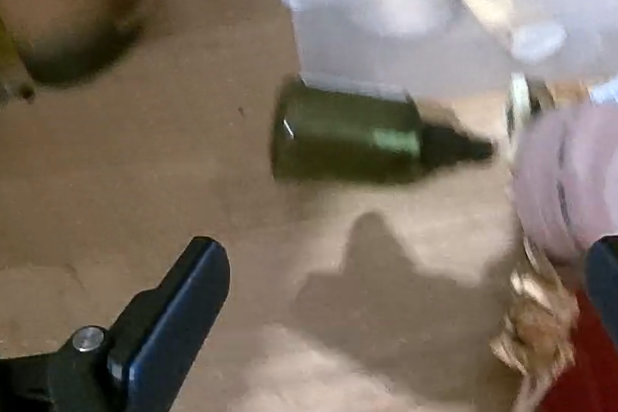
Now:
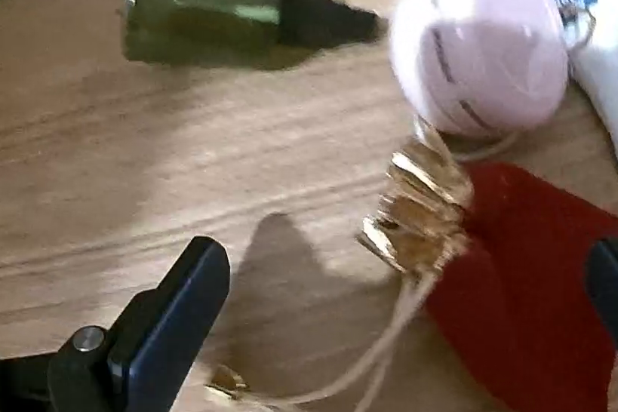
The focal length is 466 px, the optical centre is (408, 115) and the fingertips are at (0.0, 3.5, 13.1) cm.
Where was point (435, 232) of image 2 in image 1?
[552, 345]
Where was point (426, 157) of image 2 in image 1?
[542, 282]
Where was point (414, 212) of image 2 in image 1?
[537, 331]
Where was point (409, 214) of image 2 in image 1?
[535, 335]
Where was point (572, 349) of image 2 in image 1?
out of view
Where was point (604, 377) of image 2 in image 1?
out of view
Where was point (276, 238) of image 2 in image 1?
[410, 340]
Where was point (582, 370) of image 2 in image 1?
out of view
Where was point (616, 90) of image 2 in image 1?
out of view
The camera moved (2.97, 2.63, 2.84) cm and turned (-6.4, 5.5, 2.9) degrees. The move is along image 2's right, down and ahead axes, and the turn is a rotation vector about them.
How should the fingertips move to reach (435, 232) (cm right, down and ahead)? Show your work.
Match in image 1: (552, 345)
Lens distortion: too large to triangulate
Estimated depth ~ 11.3 cm
Right of the camera = (x - centre x) * depth / focal length = (435 - 408) * 11.3 / 466 = 0.7 cm
Down from the camera = (y - centre y) * depth / focal length = (232 - 115) * 11.3 / 466 = 2.8 cm
From the fingertips = (right, down, depth) - fingertips = (0.7, 2.8, 11.3) - (0.0, 3.5, 13.1) = (0.7, -0.7, -1.8) cm
Is that point where the fingertips would close? maybe
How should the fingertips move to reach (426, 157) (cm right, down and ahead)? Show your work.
Match in image 1: (542, 282)
Lens distortion: too large to triangulate
Estimated depth ~ 13.5 cm
Right of the camera = (x - centre x) * depth / focal length = (426 - 408) * 13.5 / 466 = 0.5 cm
Down from the camera = (y - centre y) * depth / focal length = (157 - 115) * 13.5 / 466 = 1.2 cm
From the fingertips = (right, down, depth) - fingertips = (0.5, 1.2, 13.5) - (0.0, 3.5, 13.1) = (0.5, -2.3, 0.4) cm
Is that point where the fingertips would close? no
